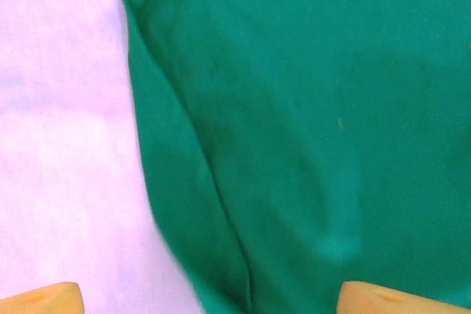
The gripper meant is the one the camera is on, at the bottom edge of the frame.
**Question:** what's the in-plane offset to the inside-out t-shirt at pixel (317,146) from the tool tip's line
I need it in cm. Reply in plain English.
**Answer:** Needs 5.9 cm to the right and 1.3 cm up to point at the inside-out t-shirt at pixel (317,146).

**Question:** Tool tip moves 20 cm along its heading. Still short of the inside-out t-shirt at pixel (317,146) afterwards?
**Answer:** Nope.

